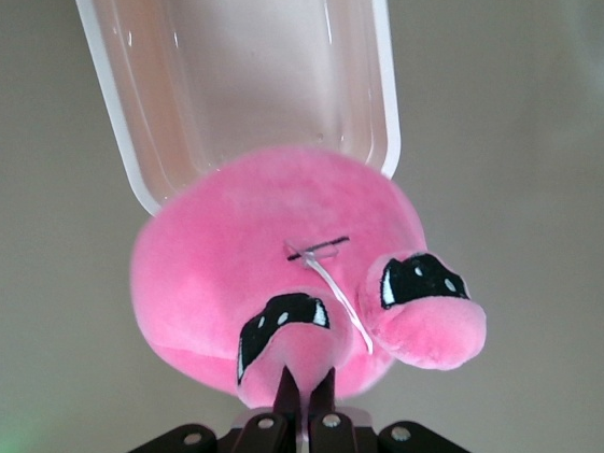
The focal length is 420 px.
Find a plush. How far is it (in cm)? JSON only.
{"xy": [292, 262], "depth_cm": 19.6}
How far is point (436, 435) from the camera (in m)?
0.11
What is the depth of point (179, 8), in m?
0.44
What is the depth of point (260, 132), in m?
0.48
